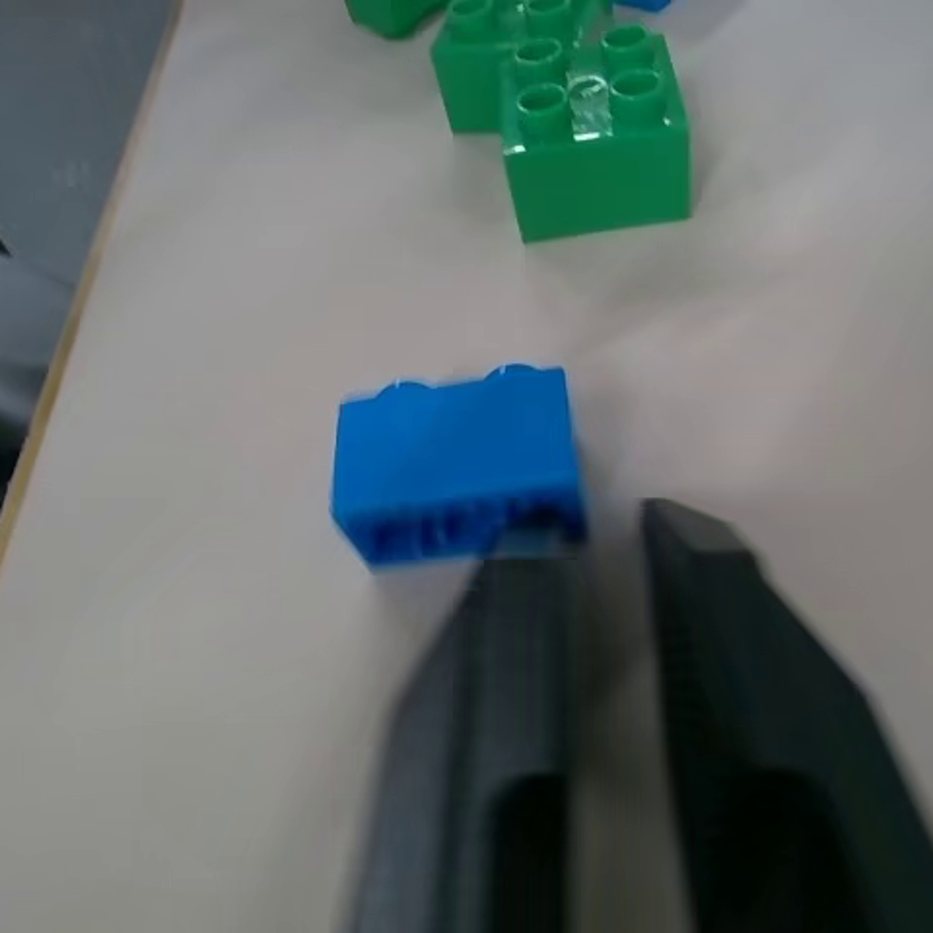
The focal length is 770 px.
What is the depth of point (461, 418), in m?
0.100
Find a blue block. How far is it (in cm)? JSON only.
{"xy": [442, 465], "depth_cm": 9.6}
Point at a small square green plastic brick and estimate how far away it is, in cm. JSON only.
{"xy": [597, 127], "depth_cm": 13.4}
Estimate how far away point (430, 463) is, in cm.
9.6
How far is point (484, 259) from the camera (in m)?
0.145
